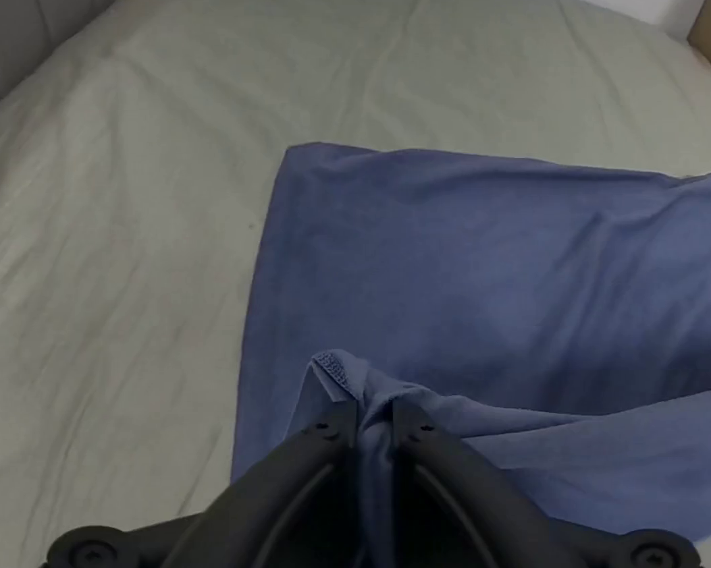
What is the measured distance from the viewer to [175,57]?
15.50 inches

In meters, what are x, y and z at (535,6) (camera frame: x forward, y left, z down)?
(0.548, -0.342, -0.526)

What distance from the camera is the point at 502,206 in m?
0.28

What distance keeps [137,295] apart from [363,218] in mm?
167

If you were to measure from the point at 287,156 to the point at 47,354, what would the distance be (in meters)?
0.24

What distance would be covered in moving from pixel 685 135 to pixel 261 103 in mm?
538

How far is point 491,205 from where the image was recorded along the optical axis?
11.03 inches

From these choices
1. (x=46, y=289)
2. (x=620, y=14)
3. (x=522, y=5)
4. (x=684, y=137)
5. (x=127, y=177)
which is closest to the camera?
(x=46, y=289)

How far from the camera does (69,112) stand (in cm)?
34.2

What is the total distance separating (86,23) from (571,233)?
0.90 metres

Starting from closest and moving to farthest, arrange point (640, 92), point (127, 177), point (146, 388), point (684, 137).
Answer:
point (146, 388) → point (127, 177) → point (684, 137) → point (640, 92)

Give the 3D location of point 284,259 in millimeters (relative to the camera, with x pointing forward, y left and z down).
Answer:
(251, 47, -16)

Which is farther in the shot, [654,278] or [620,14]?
[620,14]

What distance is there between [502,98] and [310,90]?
0.672ft

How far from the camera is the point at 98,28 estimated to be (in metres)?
0.48

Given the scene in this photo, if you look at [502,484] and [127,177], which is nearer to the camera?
[502,484]

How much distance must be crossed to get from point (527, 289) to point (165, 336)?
0.24 metres

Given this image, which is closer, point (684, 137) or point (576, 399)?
point (576, 399)

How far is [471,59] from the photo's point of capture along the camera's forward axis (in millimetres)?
400

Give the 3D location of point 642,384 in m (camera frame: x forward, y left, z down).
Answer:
(0.208, -0.192, 0.075)

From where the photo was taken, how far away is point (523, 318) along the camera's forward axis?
0.770ft

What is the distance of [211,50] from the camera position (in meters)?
0.40

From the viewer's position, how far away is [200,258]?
0.25 m
